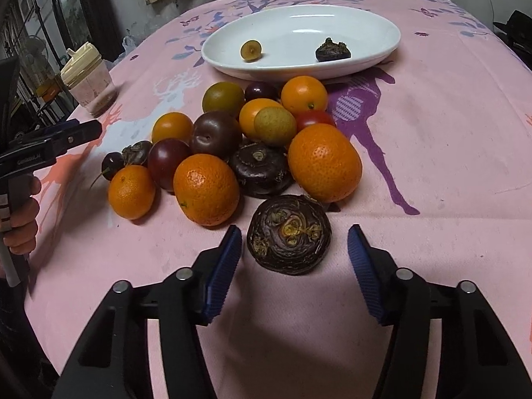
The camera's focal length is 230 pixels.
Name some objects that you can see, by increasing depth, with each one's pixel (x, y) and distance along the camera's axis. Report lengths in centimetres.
1. dark brown water chestnut: [289, 234], 10.8 cm
2. dark brown water chestnut: [261, 171], 13.7 cm
3. dark brown water chestnut: [165, 156], 14.1 cm
4. red cherry tomato: [306, 118], 15.3 cm
5. dark purple grape: [113, 162], 16.5 cm
6. dark brown water chestnut: [137, 153], 16.8 cm
7. dark purple grape: [255, 90], 18.6 cm
8. dark brown water chestnut: [329, 50], 21.4 cm
9. white oval plate: [289, 37], 29.7 cm

